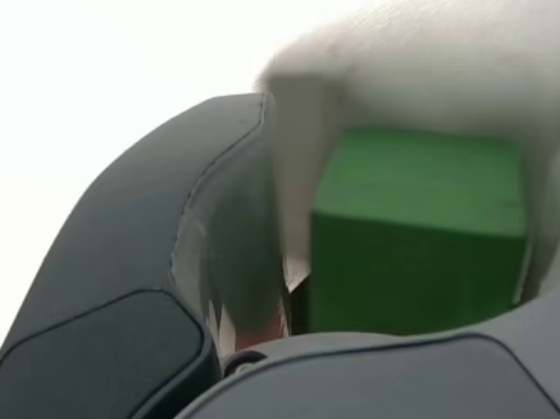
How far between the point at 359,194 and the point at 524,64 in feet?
0.155

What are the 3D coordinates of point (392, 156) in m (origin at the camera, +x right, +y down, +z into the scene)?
(0.025, -0.012, 0.134)

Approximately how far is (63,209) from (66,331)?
0.129 m

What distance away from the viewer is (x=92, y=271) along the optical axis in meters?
0.079

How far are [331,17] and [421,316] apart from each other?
0.224 feet

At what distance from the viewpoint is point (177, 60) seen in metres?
0.151

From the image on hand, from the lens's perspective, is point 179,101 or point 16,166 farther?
point 16,166

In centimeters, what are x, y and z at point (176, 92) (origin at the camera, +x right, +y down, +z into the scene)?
(-2.8, -3.1, 15.6)

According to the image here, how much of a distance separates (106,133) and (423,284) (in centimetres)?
10.1

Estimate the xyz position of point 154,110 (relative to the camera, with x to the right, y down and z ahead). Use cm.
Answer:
(-3.4, -2.7, 16.1)

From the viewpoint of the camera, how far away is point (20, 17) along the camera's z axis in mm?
157

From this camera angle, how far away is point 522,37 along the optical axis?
0.125 meters

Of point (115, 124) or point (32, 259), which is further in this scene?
point (32, 259)

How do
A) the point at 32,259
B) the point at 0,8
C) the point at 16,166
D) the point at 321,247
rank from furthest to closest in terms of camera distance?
the point at 32,259 → the point at 16,166 → the point at 0,8 → the point at 321,247

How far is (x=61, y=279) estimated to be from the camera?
3.10 inches

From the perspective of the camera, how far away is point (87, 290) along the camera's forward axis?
77 mm

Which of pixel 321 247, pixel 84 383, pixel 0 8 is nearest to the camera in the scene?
pixel 84 383

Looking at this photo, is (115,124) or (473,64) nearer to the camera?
(473,64)

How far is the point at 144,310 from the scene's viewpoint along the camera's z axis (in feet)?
0.241

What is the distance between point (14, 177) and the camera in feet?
0.626

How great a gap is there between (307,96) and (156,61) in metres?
0.041

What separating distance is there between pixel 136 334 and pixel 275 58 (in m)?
0.090

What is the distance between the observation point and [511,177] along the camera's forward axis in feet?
0.408
